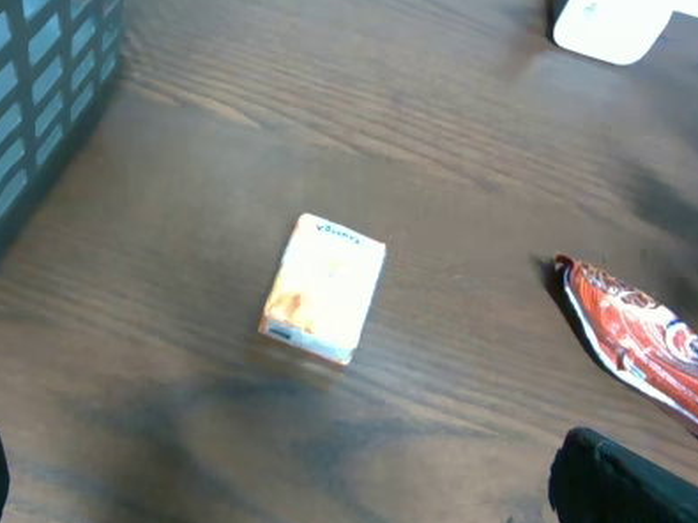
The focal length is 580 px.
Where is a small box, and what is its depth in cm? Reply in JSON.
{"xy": [326, 283], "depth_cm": 31.1}
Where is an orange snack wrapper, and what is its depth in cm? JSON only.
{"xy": [654, 354], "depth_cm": 33.4}
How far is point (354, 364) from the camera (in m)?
0.316
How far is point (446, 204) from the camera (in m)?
0.391
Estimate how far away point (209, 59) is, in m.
0.424
